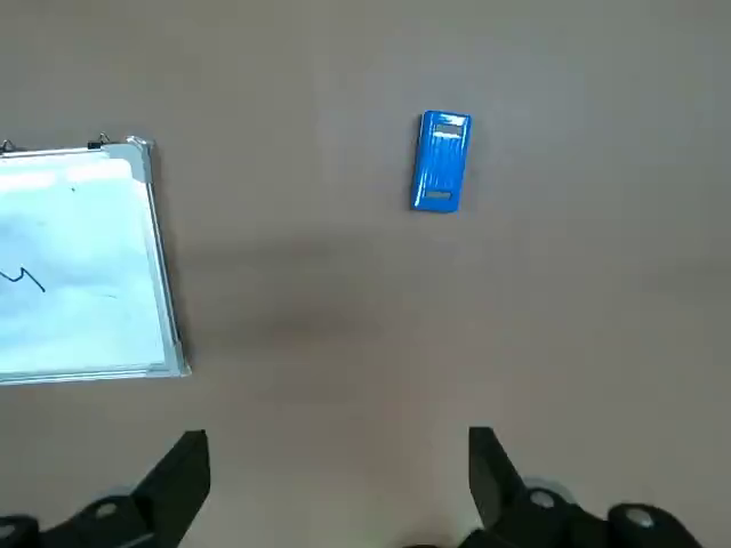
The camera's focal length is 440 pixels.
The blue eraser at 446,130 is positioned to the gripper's right.
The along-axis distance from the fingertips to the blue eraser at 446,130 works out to 35.4 cm.
